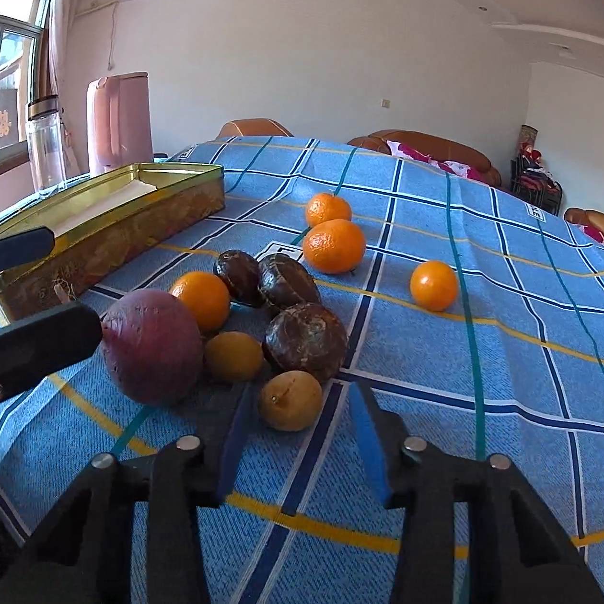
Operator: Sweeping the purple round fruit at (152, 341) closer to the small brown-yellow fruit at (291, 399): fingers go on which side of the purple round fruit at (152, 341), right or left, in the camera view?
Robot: Left
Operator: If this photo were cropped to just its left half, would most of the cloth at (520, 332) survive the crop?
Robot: No
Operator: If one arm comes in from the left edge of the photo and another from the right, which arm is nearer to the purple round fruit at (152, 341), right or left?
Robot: Left
